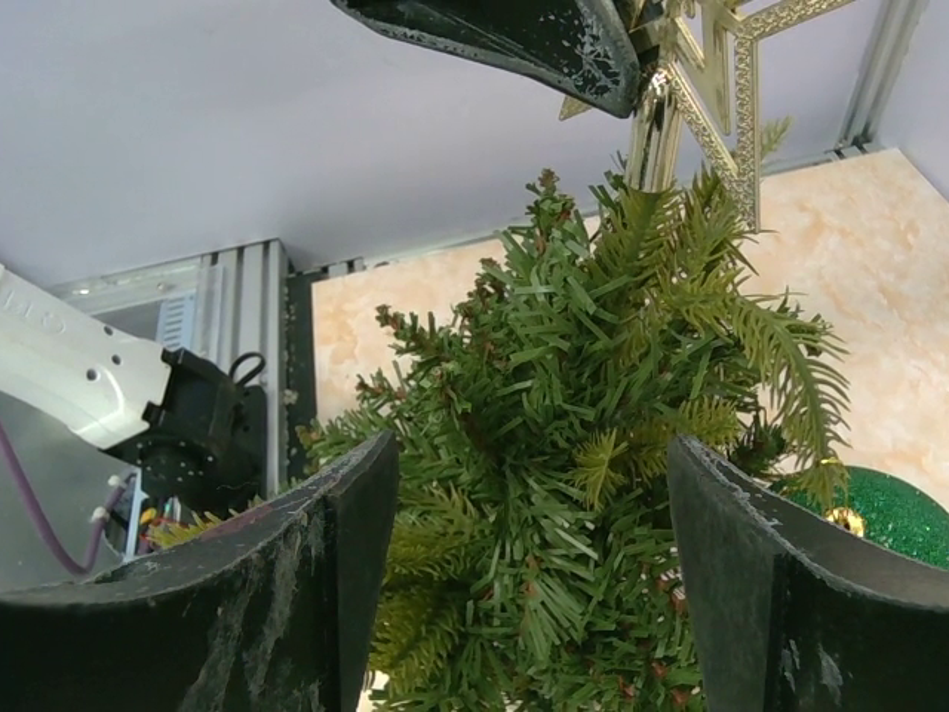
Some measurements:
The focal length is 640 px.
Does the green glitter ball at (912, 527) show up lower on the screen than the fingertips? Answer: yes
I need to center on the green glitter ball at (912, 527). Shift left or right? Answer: right
